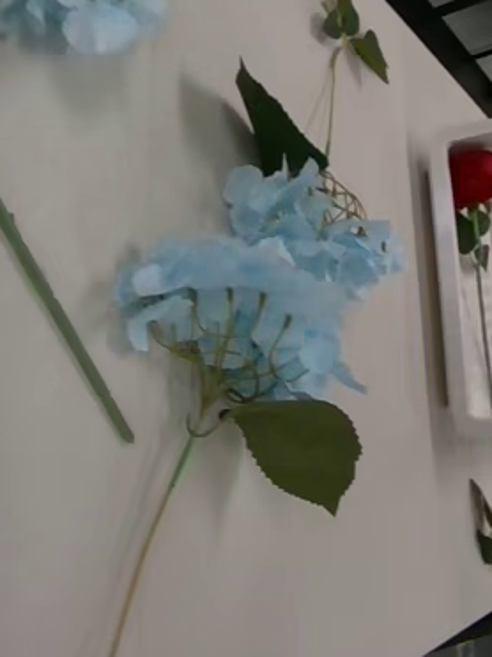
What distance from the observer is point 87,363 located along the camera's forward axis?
1.280ft

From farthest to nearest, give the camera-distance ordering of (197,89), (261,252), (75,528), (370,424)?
(370,424)
(197,89)
(261,252)
(75,528)

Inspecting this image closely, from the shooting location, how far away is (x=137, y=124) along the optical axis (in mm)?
442

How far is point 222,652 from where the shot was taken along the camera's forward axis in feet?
1.476

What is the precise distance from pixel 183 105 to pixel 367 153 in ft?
0.955

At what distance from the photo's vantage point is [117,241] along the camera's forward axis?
0.417m

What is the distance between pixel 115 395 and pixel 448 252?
1.635ft

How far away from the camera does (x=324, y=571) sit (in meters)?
0.553

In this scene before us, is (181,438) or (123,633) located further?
(181,438)

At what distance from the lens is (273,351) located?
43.5 centimetres

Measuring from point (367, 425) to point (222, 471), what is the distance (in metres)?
0.212

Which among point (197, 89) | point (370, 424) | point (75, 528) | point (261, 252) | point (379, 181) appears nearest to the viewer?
point (75, 528)

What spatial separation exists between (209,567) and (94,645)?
0.094 m

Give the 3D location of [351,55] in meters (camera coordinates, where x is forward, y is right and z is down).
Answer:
(0.711, 0.111, -0.290)

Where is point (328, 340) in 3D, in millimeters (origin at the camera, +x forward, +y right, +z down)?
(457, 55, 8)

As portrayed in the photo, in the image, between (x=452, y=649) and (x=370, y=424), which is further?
(x=452, y=649)

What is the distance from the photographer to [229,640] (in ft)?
1.500

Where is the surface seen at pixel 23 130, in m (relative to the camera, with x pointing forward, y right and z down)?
(0.372, -0.118, -0.106)

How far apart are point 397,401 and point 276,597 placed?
0.863 ft

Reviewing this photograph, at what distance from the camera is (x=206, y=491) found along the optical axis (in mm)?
454

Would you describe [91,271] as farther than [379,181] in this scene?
No

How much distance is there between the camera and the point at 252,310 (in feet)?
1.405

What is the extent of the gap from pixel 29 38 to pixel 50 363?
179 millimetres
